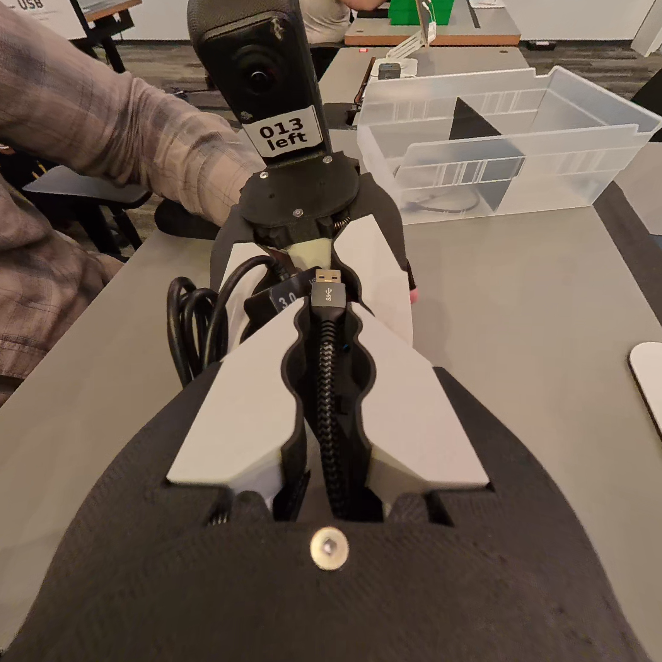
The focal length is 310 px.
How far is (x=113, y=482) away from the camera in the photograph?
0.062 meters

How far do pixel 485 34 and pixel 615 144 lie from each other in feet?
4.953

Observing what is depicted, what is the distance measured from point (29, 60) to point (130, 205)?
26.3 cm

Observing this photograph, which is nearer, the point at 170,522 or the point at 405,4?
the point at 170,522

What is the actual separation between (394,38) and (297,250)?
1.770 meters

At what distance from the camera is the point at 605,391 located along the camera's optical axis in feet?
0.853

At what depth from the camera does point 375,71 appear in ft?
3.907

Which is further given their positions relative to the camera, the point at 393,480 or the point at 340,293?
the point at 340,293

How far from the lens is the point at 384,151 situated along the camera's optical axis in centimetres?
51.3

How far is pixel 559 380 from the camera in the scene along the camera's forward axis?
0.268m

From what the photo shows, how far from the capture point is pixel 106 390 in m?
0.272

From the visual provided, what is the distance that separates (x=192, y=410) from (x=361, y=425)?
0.042m

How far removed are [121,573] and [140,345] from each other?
0.966 feet

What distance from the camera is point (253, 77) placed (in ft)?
0.455

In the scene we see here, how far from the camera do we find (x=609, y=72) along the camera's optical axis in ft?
10.223

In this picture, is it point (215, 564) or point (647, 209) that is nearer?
point (215, 564)

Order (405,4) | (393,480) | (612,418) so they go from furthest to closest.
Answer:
(405,4) > (612,418) > (393,480)

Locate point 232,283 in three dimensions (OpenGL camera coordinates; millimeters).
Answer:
(-47, 23, -150)

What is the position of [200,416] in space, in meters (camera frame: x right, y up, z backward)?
(-0.032, -0.021, -0.076)

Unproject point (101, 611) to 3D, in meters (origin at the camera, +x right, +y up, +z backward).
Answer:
(-0.032, -0.039, -0.042)

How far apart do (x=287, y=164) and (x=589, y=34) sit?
18.172 feet

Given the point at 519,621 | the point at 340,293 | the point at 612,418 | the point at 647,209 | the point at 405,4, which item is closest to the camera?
the point at 519,621

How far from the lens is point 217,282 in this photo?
0.171 m
